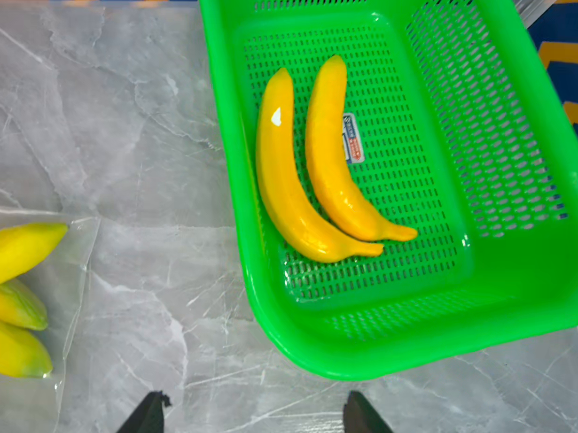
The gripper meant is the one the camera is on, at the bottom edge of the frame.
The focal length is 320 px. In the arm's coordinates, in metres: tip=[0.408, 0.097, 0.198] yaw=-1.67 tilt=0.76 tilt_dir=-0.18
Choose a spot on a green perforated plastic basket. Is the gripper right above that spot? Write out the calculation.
Green perforated plastic basket: at (496, 338)
Spot straight below the gripper: (240, 358)
Offset right in the picture ≈ 0.156 m
Offset up in the picture ≈ 0.018 m
Picture right, in the arm's axes = (cos(yaw), sin(yaw)) = (cos(-1.67), sin(-1.67)) = (-0.099, -0.995)
Picture up, in the arm's axes = (-sin(yaw), cos(yaw)) = (0.995, -0.099)
Move = offset right * picture right + offset up * picture up = 0.156 * (-0.099, -0.995) + 0.018 * (0.995, -0.099) = (0.002, -0.157) m
New position = tip + move = (0.408, 0.097) + (0.002, -0.157) = (0.410, -0.060) m
Length of the move = sqrt(0.002^2 + (-0.157)^2) = 0.157 m
Lined up (within 0.02 m)? 0.157 >= 0.02, so no
